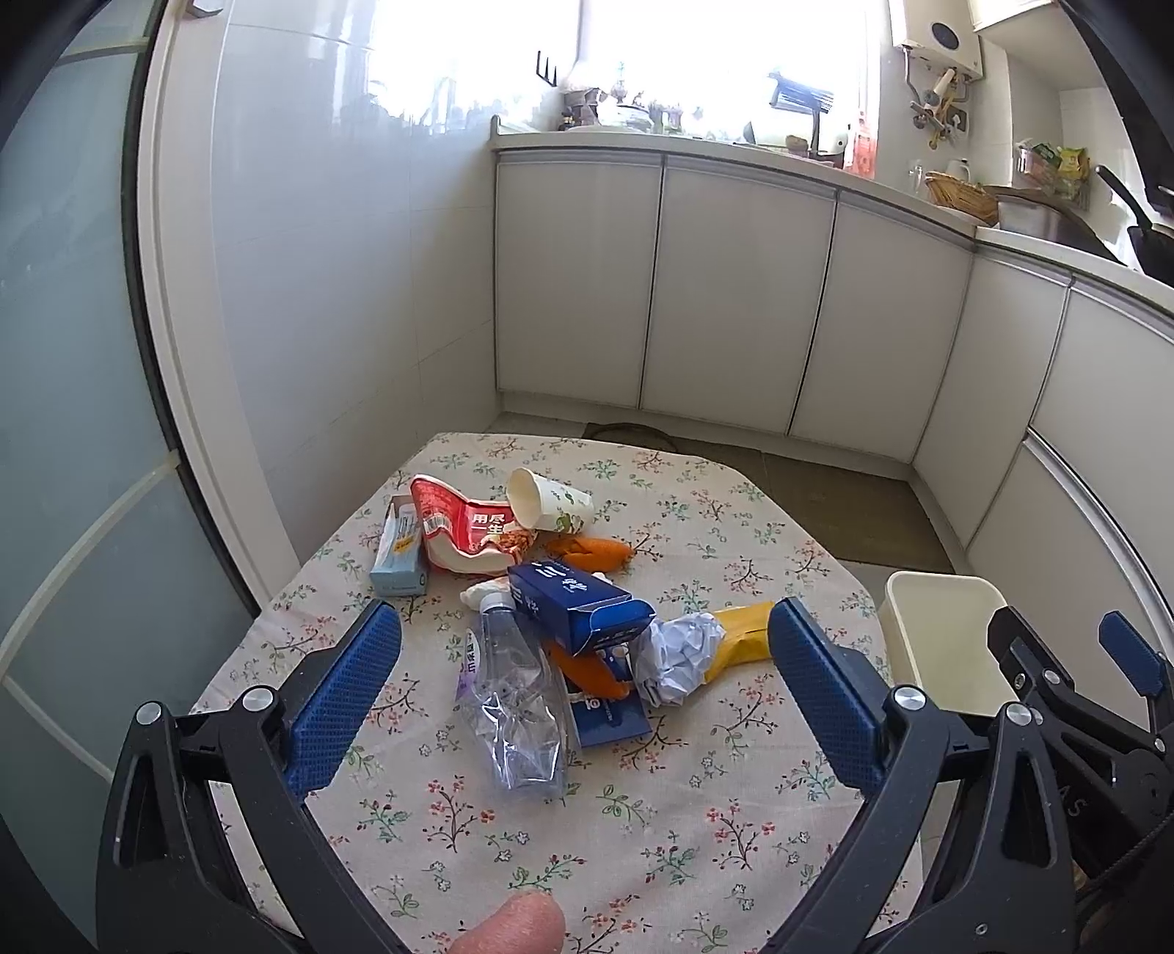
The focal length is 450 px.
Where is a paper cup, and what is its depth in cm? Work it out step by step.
Location: (540, 501)
Edges: (506, 490), (590, 523)
Size in pixels = √((590 - 506)² + (523 - 490)²) = 90 px
Physical size ≈ 9.5 cm
Depth = focal length · physical size / size in pixels = 450 · 9.5 / 90 = 47.5 cm
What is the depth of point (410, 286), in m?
0.735
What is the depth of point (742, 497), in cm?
56.6
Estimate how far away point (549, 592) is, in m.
0.327
